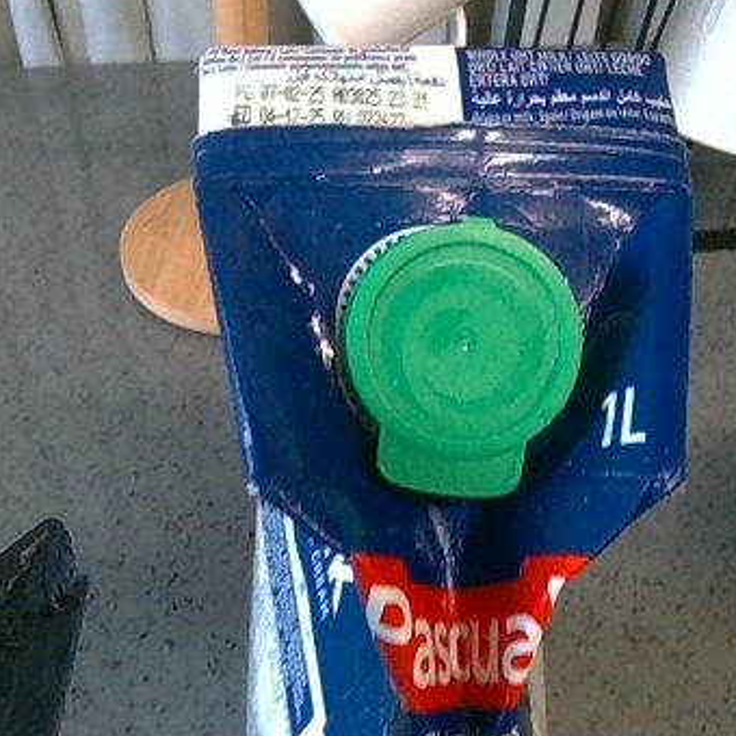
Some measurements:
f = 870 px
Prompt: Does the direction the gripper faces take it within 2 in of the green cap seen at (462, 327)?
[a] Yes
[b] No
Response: [a]

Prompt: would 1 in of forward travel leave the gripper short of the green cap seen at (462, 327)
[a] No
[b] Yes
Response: [a]

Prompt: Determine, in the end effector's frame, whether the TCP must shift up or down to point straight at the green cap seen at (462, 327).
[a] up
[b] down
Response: [a]

